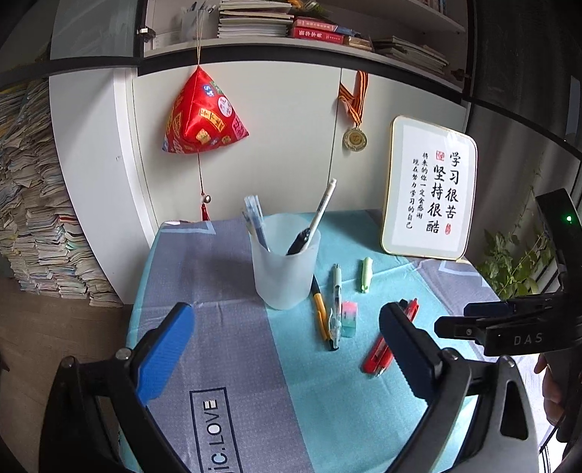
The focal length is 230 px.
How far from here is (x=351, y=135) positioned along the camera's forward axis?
577 millimetres

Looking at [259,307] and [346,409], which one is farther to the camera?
[259,307]

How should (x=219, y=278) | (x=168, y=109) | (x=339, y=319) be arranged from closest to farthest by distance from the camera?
(x=339, y=319) → (x=219, y=278) → (x=168, y=109)

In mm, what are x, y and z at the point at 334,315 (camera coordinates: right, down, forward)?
(52, 94, 263)

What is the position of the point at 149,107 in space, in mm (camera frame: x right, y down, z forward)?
(-344, -316, 424)

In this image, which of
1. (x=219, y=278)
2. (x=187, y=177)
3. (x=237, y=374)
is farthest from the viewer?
(x=187, y=177)

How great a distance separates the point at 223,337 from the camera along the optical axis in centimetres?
24.2

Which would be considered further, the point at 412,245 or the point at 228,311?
the point at 412,245

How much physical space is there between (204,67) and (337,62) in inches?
13.06

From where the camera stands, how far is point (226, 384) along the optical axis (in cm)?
19.5

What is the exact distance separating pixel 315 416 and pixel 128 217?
628 mm

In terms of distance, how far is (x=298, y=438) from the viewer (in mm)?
155

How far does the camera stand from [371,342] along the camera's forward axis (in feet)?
0.809

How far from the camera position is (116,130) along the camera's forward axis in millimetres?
382

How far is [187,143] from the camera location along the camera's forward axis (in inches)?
15.24

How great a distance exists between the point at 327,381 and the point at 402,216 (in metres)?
0.282

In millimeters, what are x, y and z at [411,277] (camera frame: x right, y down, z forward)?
(194, 65, 333)

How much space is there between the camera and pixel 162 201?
1.928 feet

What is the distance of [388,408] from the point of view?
17.7 cm

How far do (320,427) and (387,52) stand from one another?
94.3 cm

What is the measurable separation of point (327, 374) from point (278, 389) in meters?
0.055

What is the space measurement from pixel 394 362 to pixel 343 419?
91mm

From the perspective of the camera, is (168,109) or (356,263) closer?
(356,263)
